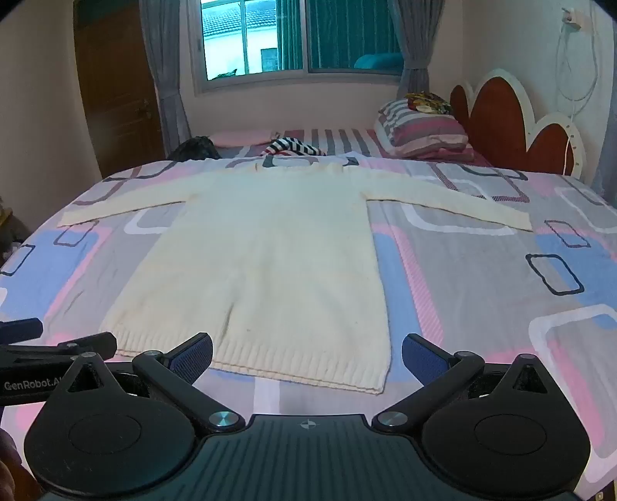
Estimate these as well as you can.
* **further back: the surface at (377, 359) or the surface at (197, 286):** surface at (197, 286)
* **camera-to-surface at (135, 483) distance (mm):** 33
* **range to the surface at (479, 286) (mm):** 367
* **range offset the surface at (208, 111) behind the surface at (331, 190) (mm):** 1348
